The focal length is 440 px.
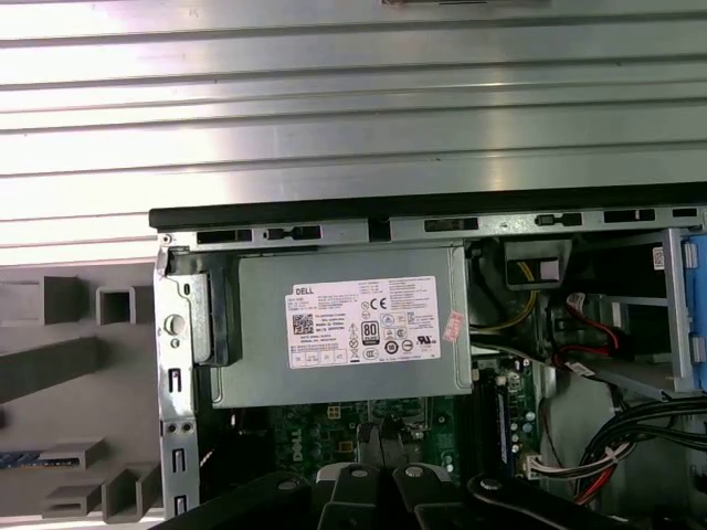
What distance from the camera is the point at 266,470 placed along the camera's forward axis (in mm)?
294

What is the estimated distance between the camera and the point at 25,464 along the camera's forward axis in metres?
0.342

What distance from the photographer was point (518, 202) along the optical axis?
0.217 meters

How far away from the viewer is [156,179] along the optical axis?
384 millimetres

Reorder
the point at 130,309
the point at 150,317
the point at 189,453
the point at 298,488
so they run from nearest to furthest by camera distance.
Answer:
1. the point at 298,488
2. the point at 189,453
3. the point at 130,309
4. the point at 150,317

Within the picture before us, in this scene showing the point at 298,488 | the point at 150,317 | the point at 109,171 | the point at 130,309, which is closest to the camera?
the point at 298,488

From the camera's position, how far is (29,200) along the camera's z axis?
1.253 ft

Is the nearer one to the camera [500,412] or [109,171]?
[500,412]

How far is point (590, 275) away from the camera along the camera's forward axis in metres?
0.305

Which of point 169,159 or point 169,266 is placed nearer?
point 169,266

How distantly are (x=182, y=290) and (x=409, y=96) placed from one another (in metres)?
0.279

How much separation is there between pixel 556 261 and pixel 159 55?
14.64 inches

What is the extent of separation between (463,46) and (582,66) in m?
0.110

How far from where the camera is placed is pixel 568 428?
37.7 cm

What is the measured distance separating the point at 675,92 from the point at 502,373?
0.990ft

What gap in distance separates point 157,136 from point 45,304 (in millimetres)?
167

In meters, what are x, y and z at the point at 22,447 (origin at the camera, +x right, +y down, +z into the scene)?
(-0.280, 0.150, 0.368)

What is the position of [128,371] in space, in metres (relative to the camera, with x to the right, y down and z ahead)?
(-0.191, 0.086, 0.373)

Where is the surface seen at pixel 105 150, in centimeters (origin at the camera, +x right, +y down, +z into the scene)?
(-21.8, -10.7, 38.4)

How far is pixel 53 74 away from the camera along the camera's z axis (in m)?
0.386

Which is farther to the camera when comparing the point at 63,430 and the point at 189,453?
the point at 63,430

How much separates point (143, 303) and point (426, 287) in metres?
0.238

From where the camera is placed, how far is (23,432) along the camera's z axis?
0.368 metres
